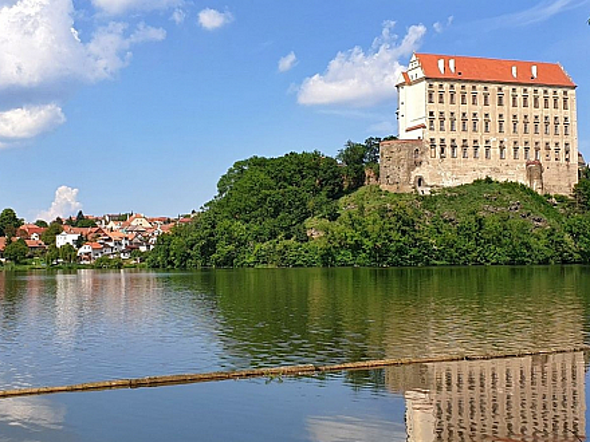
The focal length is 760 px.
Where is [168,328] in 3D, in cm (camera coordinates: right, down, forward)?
(-514, 436, 3033)

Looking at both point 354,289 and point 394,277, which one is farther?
point 394,277

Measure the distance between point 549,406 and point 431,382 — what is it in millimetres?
3146

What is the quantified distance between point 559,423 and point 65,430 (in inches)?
352

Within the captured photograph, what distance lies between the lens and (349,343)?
24.8 m

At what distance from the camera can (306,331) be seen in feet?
92.9

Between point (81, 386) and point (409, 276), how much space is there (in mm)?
53029

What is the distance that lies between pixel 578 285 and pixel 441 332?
2966cm

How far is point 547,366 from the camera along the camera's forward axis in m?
19.9

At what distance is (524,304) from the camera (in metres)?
38.4

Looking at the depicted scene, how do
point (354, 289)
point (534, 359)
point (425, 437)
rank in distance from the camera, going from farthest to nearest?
1. point (354, 289)
2. point (534, 359)
3. point (425, 437)

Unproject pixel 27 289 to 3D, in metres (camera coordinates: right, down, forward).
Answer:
(-21.98, 5.68, 60.78)

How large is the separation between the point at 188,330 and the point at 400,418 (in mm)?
16529

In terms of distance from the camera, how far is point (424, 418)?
14.4 meters

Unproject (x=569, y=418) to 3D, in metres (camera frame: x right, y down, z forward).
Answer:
(5.00, 3.63, 14.35)

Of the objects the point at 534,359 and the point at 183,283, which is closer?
the point at 534,359

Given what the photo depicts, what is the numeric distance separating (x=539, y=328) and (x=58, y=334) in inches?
714

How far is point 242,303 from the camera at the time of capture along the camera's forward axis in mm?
41942

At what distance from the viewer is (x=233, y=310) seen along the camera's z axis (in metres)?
37.8

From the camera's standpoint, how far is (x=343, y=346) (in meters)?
24.1

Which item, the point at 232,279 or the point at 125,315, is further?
the point at 232,279

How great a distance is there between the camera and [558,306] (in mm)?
37786

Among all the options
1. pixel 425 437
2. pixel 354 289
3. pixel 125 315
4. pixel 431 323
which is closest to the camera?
pixel 425 437
